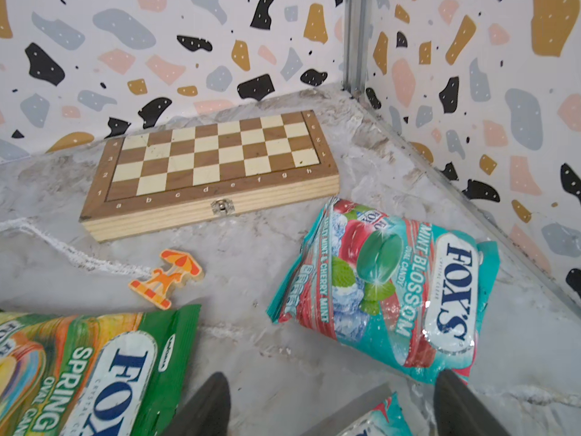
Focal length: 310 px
**Question:** Moving the teal packet at column 388, row 283 horizontally to reach the wooden chessboard at column 186, row 175: right or left?
**Answer:** Left.

**Question:** In the picture, is the green packet at column 46, row 399 further left or further right than the teal packet at column 388, row 283?
**Answer:** Left.

**Question:** Is the width of the teal packet at column 388, row 283 shorter than 0.07 meters?
**Answer:** No.

**Question:** To reach the teal packet at column 388, row 283, which vertical direction in the picture must the green packet at column 46, row 399 travel?
**Answer:** Up.

**Question:** Relative to the photo, should the teal packet at column 388, row 283 be pushed down or up so it arrives at the wooden chessboard at column 186, row 175?
**Answer:** Up.

**Question:** So to get the wooden chessboard at column 186, row 175 to the green packet at column 46, row 399, are we moving it closer to the camera or farther from the camera?
**Answer:** Closer.

